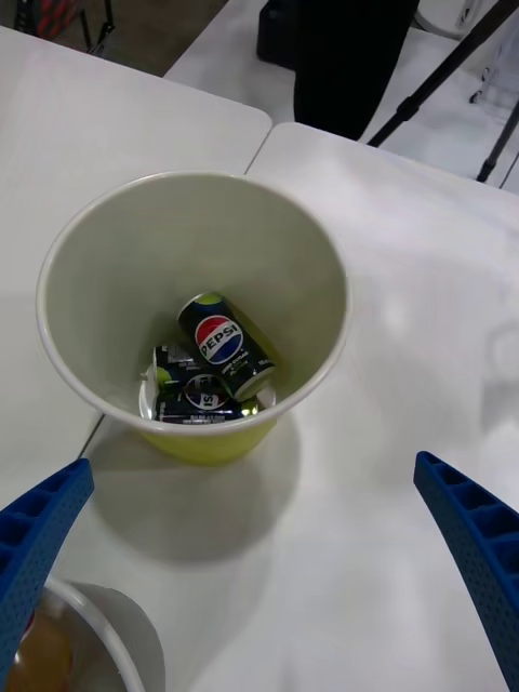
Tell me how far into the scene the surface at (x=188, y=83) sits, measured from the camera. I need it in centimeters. 201.5 cm
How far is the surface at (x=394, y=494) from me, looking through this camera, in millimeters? 451 mm
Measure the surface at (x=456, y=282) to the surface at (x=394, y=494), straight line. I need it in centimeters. 30.8 cm
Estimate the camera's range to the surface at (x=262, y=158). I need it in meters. 0.670 m
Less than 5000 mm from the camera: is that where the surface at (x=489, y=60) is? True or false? true
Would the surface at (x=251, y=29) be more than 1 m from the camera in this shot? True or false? true
